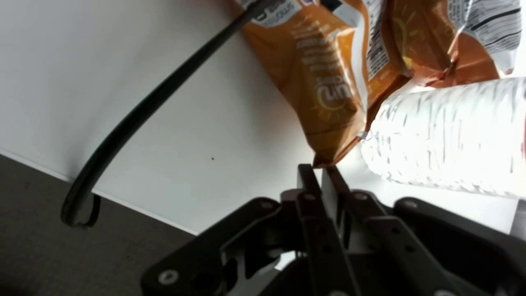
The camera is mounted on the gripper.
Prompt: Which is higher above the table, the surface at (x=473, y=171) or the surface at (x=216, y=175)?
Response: The surface at (x=473, y=171).

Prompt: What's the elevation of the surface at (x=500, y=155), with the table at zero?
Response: 8.8 cm.

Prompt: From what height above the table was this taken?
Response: 15.9 cm.

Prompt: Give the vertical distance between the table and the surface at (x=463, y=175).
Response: 6.9 cm.

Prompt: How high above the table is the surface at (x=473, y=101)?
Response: 7.2 cm.

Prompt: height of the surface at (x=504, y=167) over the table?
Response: 8.9 cm.

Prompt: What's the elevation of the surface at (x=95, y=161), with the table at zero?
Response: 2.1 cm.

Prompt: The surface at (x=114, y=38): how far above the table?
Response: 0.0 cm.

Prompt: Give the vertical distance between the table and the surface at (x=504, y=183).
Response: 8.8 cm.

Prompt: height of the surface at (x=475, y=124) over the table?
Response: 7.6 cm.

